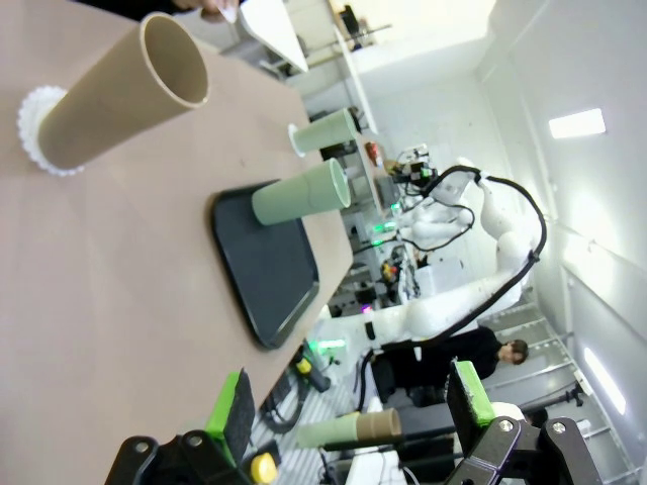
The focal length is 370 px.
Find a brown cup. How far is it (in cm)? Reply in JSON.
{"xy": [374, 424], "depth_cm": 79.5}
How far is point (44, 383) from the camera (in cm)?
21.9
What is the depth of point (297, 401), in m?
0.90
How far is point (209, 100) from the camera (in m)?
0.59
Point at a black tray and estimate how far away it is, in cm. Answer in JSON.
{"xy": [270, 265], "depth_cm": 65.0}
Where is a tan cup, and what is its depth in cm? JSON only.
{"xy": [149, 80], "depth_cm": 21.1}
